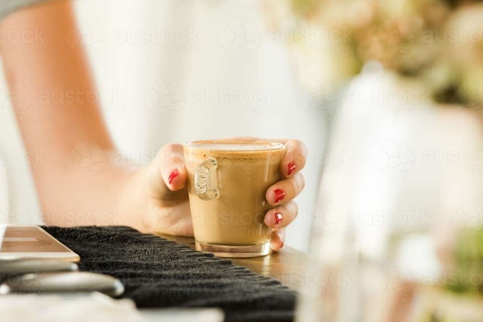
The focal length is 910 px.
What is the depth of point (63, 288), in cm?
55.6
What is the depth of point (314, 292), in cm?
37.9
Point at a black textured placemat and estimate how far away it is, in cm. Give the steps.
Location: (177, 273)
Opposite edges: (45, 228), (293, 311)
Apparent size = √((293 - 45)² + (311 - 228)²) = 262 px
True size ≈ 18.1 cm
Depth = focal length · true size / apparent size = 910 · 18.1 / 262 = 62.9 cm
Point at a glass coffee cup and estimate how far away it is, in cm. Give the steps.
Location: (232, 194)
Opposite edges: (230, 256), (232, 140)
Apparent size = √((232 - 230)² + (256 - 140)²) = 116 px
True size ≈ 9.4 cm
Depth = focal length · true size / apparent size = 910 · 9.4 / 116 = 73.7 cm
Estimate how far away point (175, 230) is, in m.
0.83
